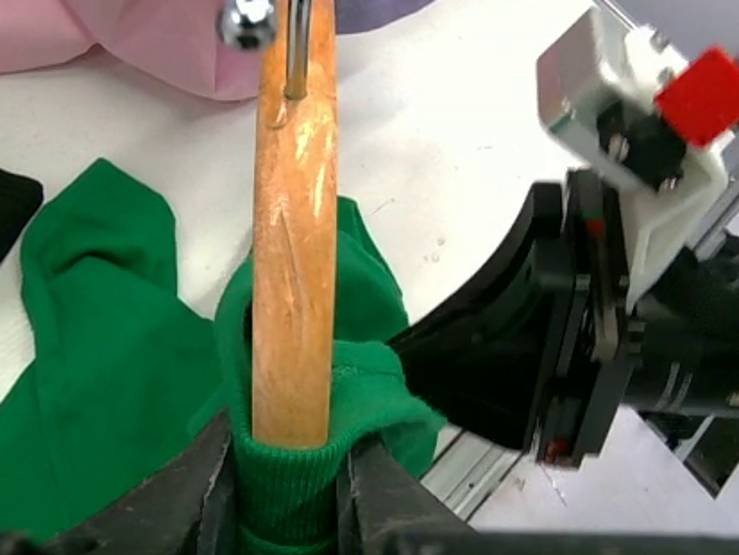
What's the depth to the collar at pixel column 288, row 495? Measure in mm. Just the number.

99

For this image, determine the depth of the spot at pixel column 36, row 265. Measure in mm. Just the number.

424

Looking at this photo, what's the depth of the spot at pixel column 521, row 514? Measure in mm. Just the number.

465

How far apart, point to point, are the spot at pixel column 328, row 172 and the collar at pixel column 288, row 495? Measure in mm. Just the number.

49

So which is further, the spot at pixel column 328, row 172 or the spot at pixel column 90, row 72?

spot at pixel column 90, row 72

Which is more close to camera, the spot at pixel column 95, row 102 or the spot at pixel column 319, row 464?

spot at pixel column 319, row 464

